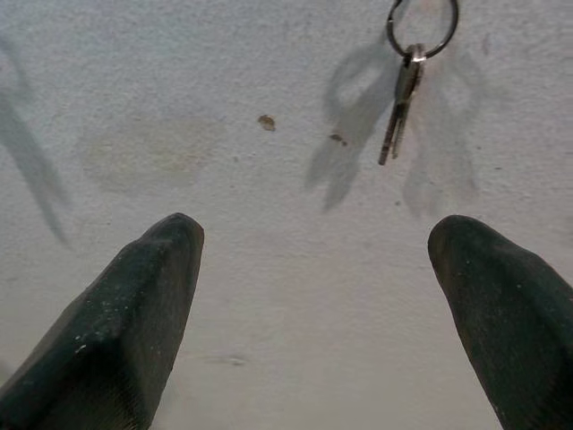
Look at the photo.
What distance is pixel <111, 191> from the camera at?
Answer:
From the lens, pixel <111, 191> is about 19.1 cm away.
Depth of pixel <410, 147> from the viewer?
Answer:
Measured from the camera, pixel <410, 147> is 16.2 cm away.
How distant is pixel <111, 191> from pixel <152, 106>?
Answer:
Pixel <111, 191> lies at a distance from pixel <152, 106> of about 5.6 cm.
